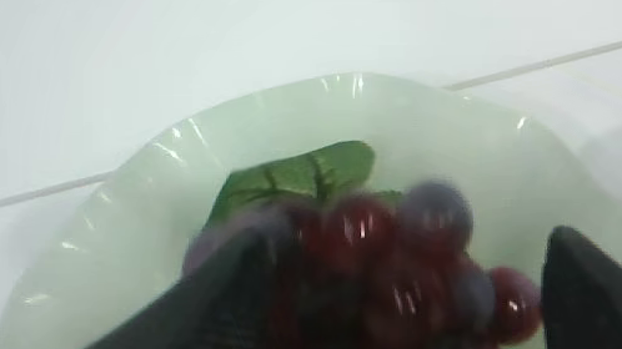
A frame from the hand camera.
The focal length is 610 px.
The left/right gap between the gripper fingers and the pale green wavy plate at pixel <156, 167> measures 0.09 m to the left.
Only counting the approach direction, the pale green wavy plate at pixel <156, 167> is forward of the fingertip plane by 0.10 m.
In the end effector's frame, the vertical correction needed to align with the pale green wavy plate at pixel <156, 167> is 0.03 m down.
